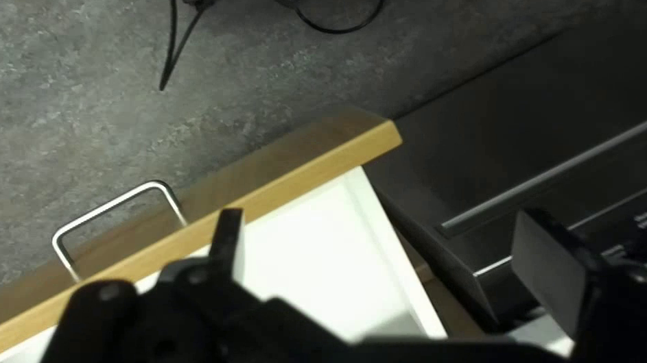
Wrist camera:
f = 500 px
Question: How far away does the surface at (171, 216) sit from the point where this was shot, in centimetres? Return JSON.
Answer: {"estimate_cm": 38.9}

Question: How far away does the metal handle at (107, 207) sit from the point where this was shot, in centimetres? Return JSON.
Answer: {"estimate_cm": 39.4}

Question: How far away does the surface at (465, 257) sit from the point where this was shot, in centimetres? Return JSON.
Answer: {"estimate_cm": 43.2}

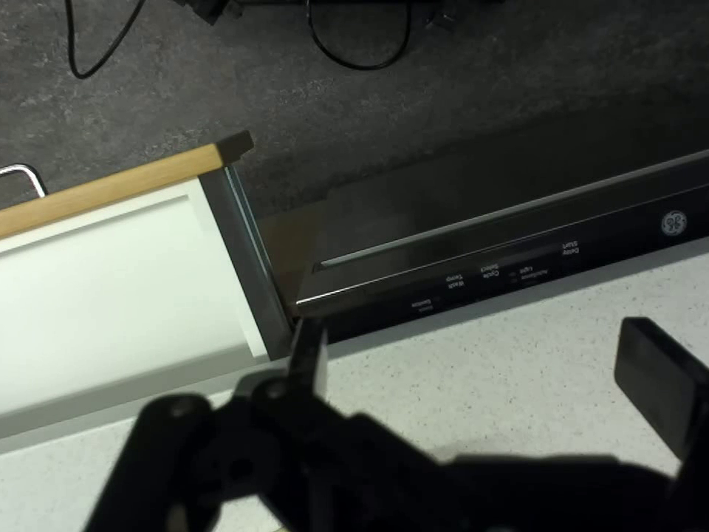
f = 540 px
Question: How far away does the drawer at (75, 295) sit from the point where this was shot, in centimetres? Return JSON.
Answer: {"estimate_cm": 49.6}

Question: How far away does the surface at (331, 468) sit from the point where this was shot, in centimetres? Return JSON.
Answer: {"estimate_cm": 9.0}

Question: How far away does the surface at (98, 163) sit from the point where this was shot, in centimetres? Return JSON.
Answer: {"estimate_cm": 120.4}

